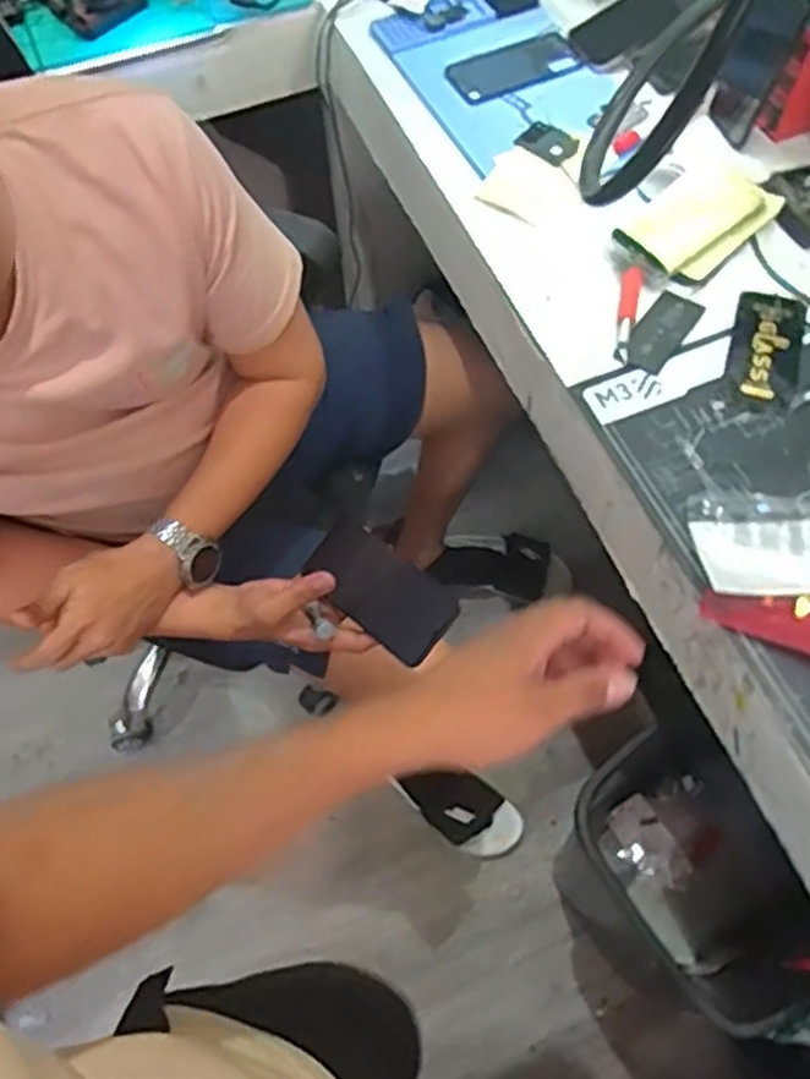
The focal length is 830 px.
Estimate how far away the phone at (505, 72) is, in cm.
104.0
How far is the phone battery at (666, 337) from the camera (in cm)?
84.6
